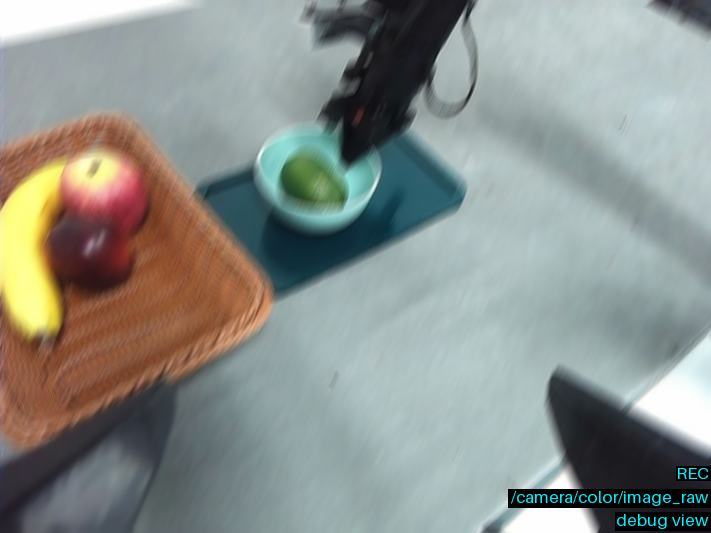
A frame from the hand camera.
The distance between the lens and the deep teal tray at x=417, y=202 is 556 millimeters.
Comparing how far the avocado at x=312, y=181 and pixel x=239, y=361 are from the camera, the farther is the avocado at x=312, y=181.
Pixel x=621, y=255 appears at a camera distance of 543 millimeters.
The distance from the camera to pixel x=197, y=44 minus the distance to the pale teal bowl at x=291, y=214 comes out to 221 millimeters.
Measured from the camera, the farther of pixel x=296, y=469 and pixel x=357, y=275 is pixel x=357, y=275.
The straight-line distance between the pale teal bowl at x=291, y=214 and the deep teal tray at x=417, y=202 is 150 millimeters.
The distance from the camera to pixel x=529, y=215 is 565 millimeters.
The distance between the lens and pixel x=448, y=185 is 577 millimeters.
